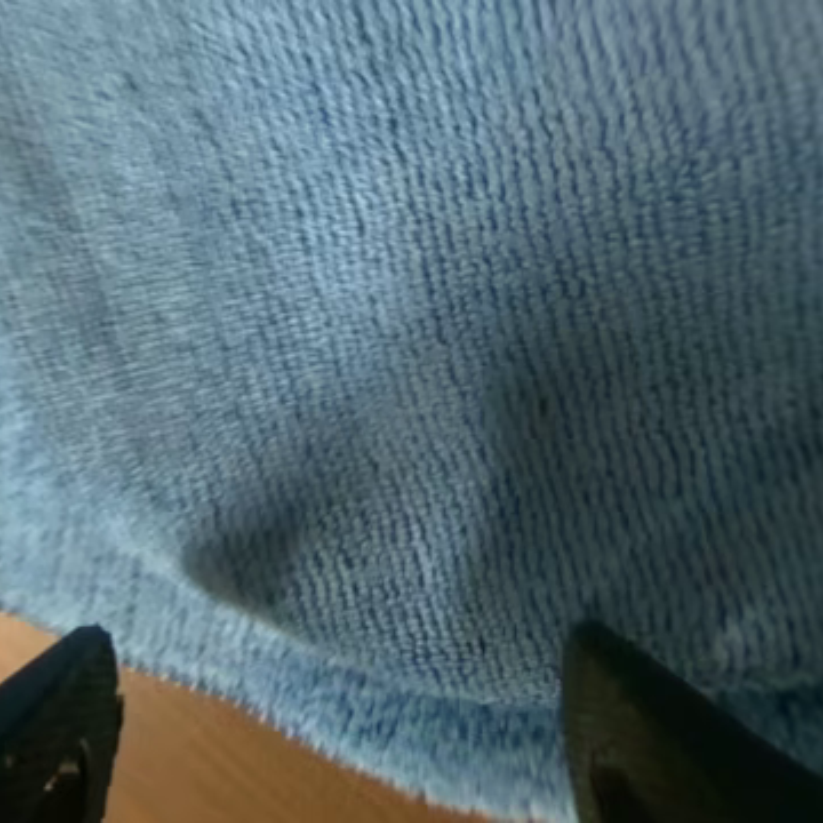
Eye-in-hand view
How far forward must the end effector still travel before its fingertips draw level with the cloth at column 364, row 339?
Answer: 0.025 m.
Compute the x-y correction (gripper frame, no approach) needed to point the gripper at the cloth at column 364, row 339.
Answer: Right by 0.005 m / up by 0.037 m.
